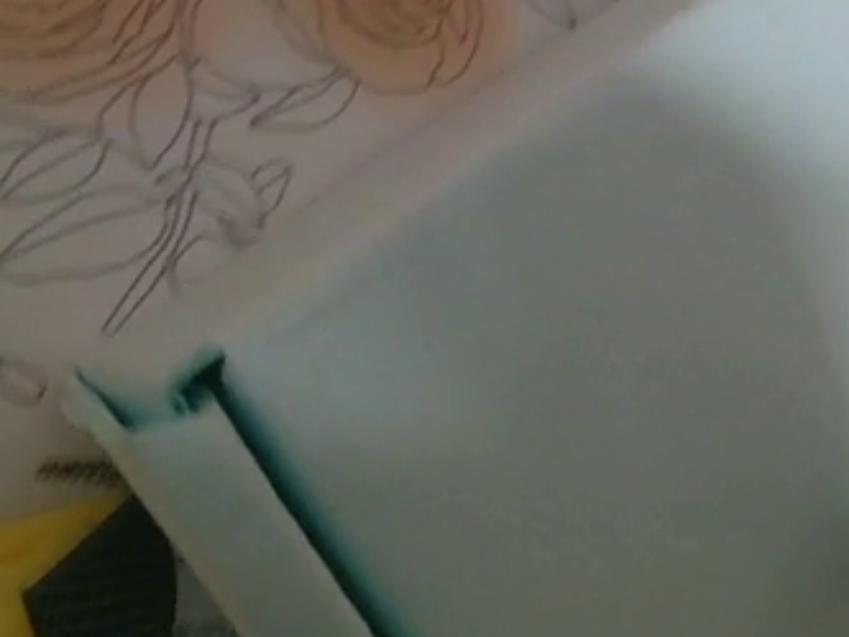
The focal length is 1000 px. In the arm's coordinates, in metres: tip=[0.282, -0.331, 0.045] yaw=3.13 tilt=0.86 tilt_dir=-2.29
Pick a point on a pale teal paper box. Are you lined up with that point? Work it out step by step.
Pale teal paper box: at (553, 454)
Spot straight below the gripper: (549, 540)
Offset right in the image: about -0.008 m
Offset up in the image: about 0.010 m
Image right, in the arm's axes = (cos(yaw), sin(yaw)) = (cos(3.13), sin(3.13)) = (-1.000, 0.012)
Image up, in the arm's axes = (-sin(yaw), cos(yaw)) = (-0.012, -1.000)
Move = offset right * image right + offset up * image up = -0.008 * (-1.000, 0.012) + 0.010 * (-0.012, -1.000) = (0.008, -0.010) m
New position = tip + move = (0.282, -0.331) + (0.008, -0.010) = (0.290, -0.341) m
Distance to move = sqrt(0.008^2 + (-0.010)^2) = 0.013 m
Lined up (within 0.02 m)? 0.013 < 0.02, so yes
